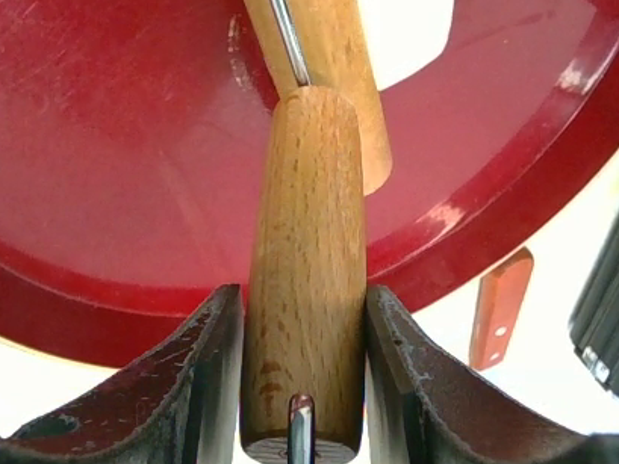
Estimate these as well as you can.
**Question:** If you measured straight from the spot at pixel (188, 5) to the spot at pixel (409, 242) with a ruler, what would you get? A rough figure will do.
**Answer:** roughly 166 millimeters

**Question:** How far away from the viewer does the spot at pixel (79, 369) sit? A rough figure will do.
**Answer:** 290 millimeters.

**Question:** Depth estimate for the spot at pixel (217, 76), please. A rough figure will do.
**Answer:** I'd say 218 millimeters.

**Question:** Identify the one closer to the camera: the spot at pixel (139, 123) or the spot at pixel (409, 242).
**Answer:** The spot at pixel (139, 123), I think.

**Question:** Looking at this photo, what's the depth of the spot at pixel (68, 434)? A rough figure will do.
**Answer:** I'd estimate 70 millimeters.

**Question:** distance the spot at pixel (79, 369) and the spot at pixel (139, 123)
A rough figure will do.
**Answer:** Best guess: 128 millimeters.

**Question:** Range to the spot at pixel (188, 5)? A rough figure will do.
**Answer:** About 197 millimeters from the camera.

